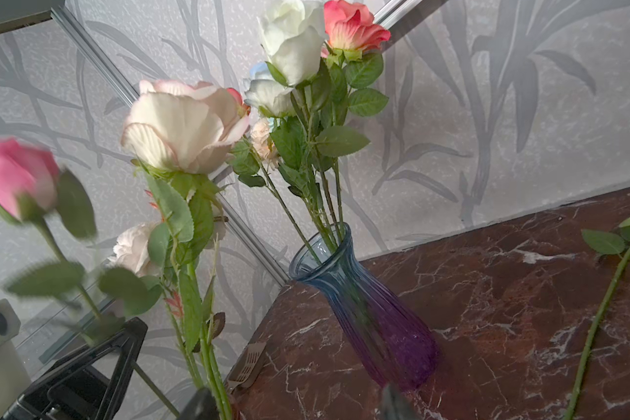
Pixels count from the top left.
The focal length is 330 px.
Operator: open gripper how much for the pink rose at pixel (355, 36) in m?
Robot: 0.073
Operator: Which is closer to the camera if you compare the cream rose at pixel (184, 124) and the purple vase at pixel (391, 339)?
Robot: cream rose
